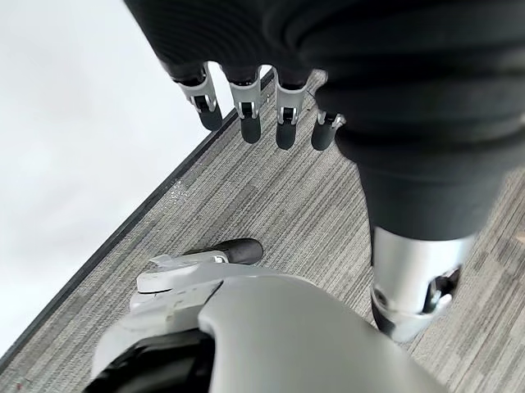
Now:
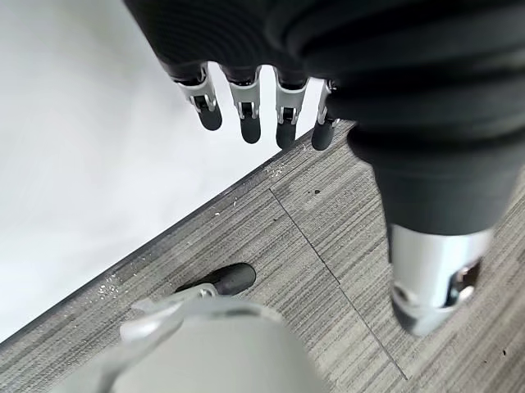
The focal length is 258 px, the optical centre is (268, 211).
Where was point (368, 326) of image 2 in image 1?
hidden
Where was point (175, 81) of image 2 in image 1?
on the gripper
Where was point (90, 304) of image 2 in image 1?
[166, 210]
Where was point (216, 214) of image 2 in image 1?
hidden
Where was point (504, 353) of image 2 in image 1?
out of view
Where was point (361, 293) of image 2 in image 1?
hidden
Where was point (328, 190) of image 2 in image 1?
hidden
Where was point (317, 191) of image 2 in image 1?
hidden
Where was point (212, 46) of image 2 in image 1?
on the gripper
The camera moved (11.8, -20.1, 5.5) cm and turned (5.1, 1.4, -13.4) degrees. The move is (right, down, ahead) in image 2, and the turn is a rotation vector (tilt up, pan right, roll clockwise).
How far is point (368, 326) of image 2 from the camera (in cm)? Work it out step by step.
In image 1: hidden, so can't triangulate
Estimated depth ≈ 66.5 cm
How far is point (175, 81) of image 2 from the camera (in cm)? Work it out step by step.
In image 1: it moves with the camera, so can't triangulate
Estimated depth ≈ 11.7 cm
